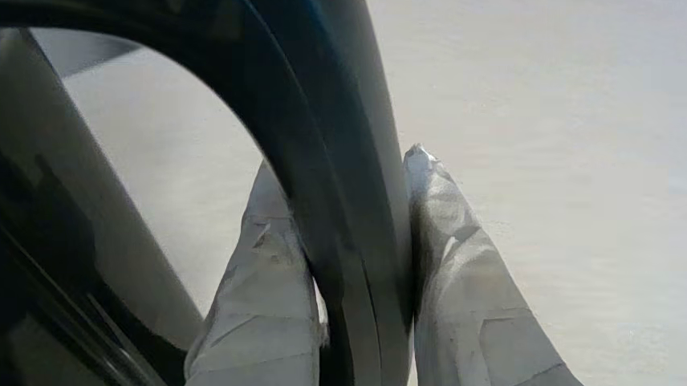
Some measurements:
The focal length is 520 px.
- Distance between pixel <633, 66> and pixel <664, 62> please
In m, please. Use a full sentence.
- The vector from pixel <633, 66> to pixel <664, 62> has a length of 0.026 m.
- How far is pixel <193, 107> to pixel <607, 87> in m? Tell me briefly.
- From pixel <193, 107> to pixel <607, 87> it is 0.319 m.
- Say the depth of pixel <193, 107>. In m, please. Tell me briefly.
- In camera coordinates, pixel <193, 107> has a depth of 0.395 m.
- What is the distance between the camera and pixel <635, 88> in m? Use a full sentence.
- From where the picture was taken, pixel <635, 88> is about 0.410 m away.
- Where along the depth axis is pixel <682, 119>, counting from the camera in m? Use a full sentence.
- From the viewpoint of this photo, pixel <682, 119> is 0.392 m away.
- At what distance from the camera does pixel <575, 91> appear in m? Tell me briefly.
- From the lens, pixel <575, 91> is about 0.406 m away.
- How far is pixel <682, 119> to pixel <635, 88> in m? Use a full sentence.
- The actual distance between pixel <682, 119> and pixel <635, 88> is close to 0.040 m.
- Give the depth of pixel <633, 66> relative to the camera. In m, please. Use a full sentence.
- As far as I can tell, pixel <633, 66> is 0.426 m from the camera.
